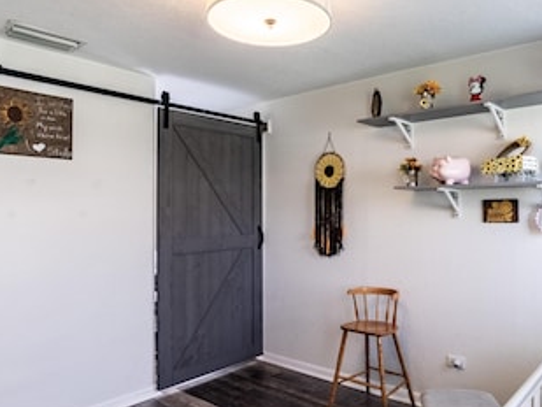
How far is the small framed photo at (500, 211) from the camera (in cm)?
279.3
